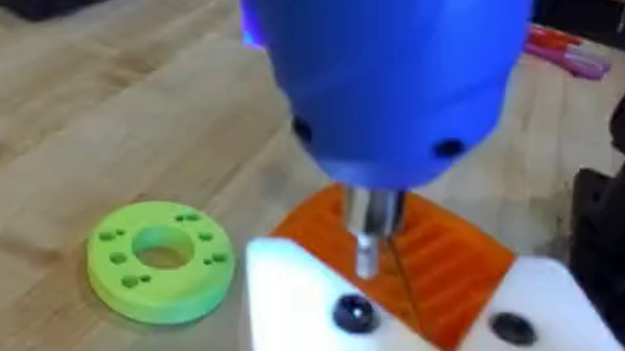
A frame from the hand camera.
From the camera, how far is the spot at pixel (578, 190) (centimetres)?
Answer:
53.4 centimetres.
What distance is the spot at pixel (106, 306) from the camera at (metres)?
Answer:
0.340 metres.
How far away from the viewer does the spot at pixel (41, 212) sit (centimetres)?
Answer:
38.3 centimetres.
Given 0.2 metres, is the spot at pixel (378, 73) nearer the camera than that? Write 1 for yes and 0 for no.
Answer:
1
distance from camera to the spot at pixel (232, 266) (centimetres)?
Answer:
36.4 centimetres.
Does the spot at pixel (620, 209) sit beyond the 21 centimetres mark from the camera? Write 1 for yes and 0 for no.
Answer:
1
